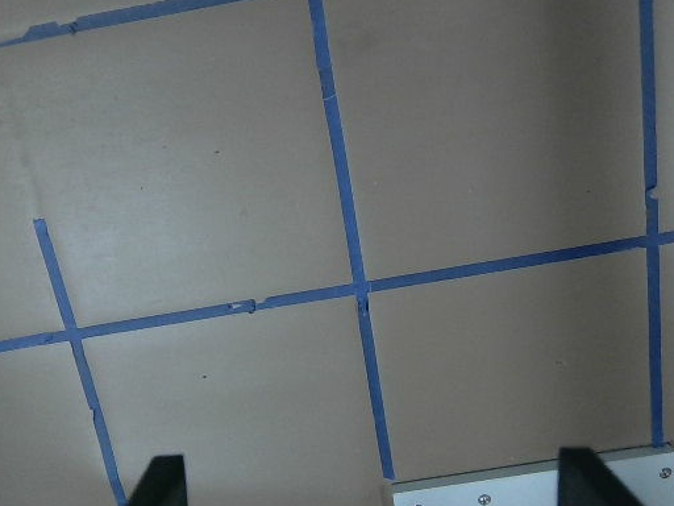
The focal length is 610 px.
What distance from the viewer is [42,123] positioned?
0.47m

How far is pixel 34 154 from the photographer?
47.1 centimetres

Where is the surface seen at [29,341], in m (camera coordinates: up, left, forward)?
(-0.076, 0.263, 0.517)

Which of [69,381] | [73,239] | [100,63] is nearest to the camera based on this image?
[100,63]

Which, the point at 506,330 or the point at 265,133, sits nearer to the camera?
the point at 265,133

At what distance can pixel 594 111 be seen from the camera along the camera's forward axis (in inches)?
18.42

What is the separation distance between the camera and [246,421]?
1.778 feet

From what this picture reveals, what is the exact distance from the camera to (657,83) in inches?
18.21

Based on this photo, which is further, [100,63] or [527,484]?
[527,484]

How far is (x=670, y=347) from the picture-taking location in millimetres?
526

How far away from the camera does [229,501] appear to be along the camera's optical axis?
566 millimetres

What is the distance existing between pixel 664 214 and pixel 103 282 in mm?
460

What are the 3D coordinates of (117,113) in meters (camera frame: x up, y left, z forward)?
(0.107, 0.169, 0.464)

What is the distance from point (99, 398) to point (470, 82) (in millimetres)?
409

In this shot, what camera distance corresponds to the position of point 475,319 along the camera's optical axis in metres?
0.52

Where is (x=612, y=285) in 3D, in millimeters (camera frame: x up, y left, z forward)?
(-27, -229, 509)

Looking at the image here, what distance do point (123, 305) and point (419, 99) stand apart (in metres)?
0.29

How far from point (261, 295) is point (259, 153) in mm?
119

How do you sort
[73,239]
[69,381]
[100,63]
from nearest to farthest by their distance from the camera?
[100,63] → [73,239] → [69,381]

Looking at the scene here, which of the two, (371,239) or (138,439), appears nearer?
(371,239)

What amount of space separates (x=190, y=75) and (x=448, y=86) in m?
0.20

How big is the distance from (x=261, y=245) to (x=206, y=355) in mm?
110

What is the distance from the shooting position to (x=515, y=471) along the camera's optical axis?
1.824ft
